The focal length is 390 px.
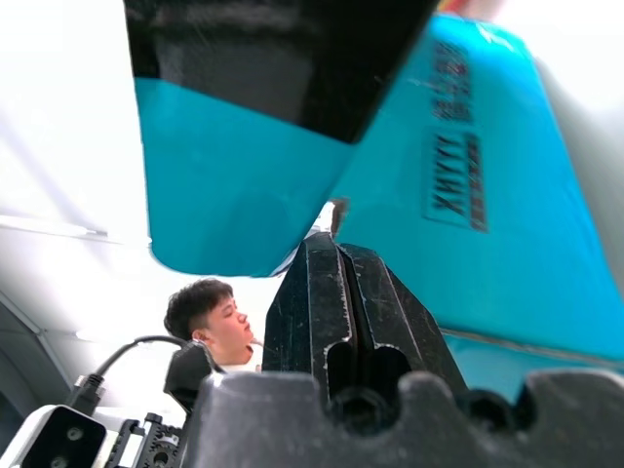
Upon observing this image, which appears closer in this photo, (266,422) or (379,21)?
(266,422)

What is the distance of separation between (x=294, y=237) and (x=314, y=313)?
0.089 feet

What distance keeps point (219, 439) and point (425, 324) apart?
40 mm

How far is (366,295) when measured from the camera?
6.8 centimetres

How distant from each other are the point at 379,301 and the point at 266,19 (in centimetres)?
5.4

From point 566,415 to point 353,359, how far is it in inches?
1.10

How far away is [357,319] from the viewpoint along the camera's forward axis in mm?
65

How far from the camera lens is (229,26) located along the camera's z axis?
0.071m

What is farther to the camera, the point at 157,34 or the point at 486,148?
the point at 486,148

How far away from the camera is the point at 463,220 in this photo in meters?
0.149

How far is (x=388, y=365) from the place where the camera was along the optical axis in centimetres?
6.0

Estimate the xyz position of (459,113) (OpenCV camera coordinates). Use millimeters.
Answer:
(76, -59, 191)

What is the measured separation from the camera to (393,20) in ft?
0.222

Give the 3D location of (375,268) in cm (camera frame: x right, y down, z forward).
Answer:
(1.3, 0.7, 7.4)

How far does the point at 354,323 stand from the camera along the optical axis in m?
0.062

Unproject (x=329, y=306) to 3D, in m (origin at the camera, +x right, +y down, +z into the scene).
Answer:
(0.004, 0.012, 0.064)

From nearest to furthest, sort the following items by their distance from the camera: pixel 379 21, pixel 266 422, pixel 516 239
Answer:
pixel 266 422 → pixel 379 21 → pixel 516 239

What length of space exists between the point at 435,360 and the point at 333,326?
0.017 meters

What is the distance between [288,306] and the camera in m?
0.067

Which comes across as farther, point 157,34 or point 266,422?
point 157,34

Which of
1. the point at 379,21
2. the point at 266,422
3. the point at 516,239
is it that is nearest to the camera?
the point at 266,422

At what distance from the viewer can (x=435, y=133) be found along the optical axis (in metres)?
0.180

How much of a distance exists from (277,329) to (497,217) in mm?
120
